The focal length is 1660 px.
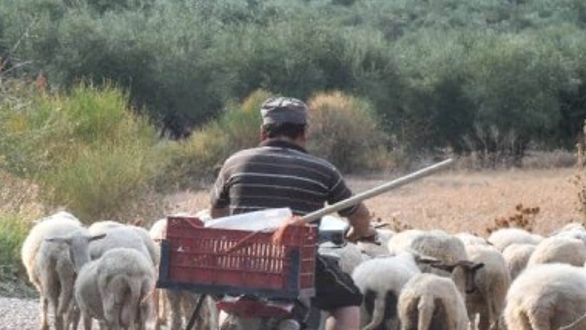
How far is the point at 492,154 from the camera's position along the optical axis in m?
35.7

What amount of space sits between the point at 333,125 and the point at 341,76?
5446 millimetres

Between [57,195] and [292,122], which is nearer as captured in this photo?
[292,122]

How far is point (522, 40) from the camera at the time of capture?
38800 millimetres

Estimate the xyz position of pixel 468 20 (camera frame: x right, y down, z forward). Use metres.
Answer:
(5.54, -4.56, 53.17)

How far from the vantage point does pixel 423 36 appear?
4573cm

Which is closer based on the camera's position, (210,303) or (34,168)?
(210,303)

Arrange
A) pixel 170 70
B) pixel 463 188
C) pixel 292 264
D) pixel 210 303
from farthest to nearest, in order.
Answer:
pixel 170 70 > pixel 463 188 > pixel 210 303 > pixel 292 264

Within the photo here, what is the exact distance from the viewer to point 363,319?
12662 mm

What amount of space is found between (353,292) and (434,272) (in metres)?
3.33

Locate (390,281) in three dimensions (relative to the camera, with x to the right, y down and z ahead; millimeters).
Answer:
(727, 865, 12368)

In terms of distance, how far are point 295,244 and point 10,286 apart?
9817 millimetres

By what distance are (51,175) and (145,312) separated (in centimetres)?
978

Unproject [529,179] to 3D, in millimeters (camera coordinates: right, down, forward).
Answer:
(4421, 277, 31304)

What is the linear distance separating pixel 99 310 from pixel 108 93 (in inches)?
520

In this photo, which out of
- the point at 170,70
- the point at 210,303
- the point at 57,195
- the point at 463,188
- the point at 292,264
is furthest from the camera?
the point at 170,70

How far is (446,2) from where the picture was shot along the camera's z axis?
188ft

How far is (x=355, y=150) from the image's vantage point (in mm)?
34296

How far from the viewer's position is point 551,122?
35.8 m

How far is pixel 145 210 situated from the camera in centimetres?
2234

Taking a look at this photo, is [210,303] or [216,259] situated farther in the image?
[210,303]

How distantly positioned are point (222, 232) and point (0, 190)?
13100mm

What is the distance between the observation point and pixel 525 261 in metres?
15.2
